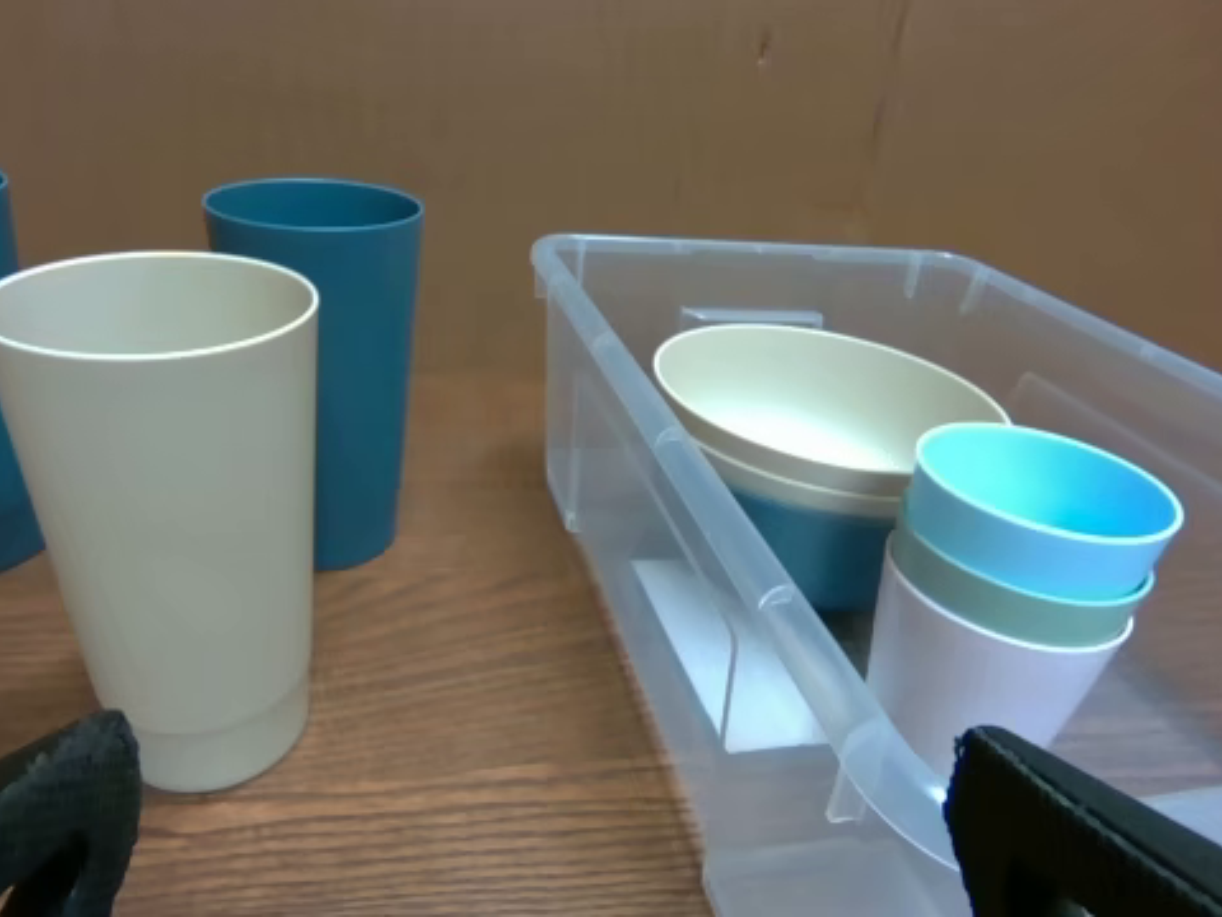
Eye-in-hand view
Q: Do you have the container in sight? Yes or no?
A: yes
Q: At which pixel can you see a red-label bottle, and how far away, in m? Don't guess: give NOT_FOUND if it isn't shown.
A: NOT_FOUND
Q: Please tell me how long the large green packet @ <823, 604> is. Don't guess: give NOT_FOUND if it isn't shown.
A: NOT_FOUND
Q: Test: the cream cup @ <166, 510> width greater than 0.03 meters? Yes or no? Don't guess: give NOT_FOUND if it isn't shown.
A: yes
